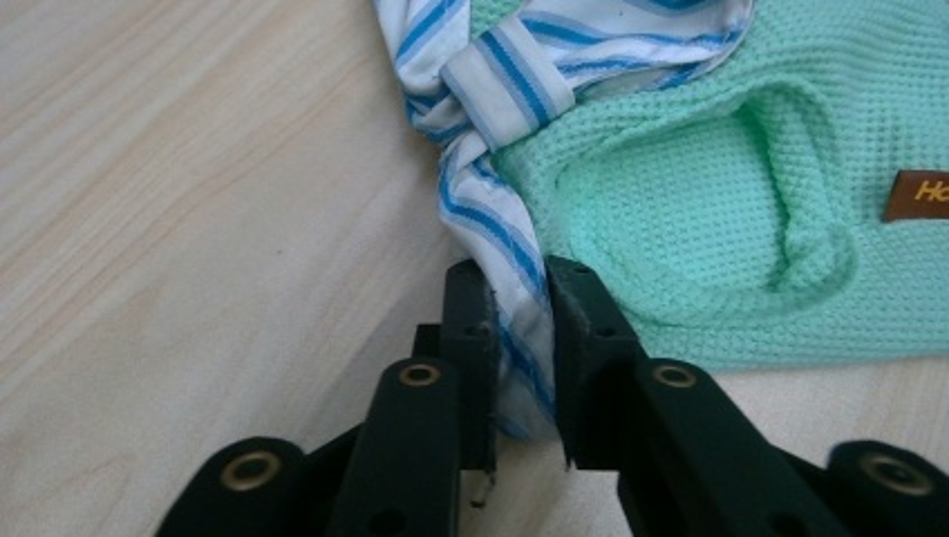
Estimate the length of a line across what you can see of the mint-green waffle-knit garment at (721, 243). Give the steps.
Physical size ≈ 7.1 cm
Edge pixels: (721, 68), (721, 365)
Apparent size = 365 - 68 = 297 px
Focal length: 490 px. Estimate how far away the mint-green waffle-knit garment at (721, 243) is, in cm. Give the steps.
Distance from the camera = focal length × physical size / apparent size = 490 × 7.1 / 297 = 11.7 cm
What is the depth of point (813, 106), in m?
0.12
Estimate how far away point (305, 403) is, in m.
0.11
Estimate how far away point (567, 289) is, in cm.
8.5
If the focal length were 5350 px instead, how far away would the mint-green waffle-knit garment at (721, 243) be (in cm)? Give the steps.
Distance from the camera = focal length × physical size / apparent size = 5350 × 7.1 / 297 = 127.9 cm
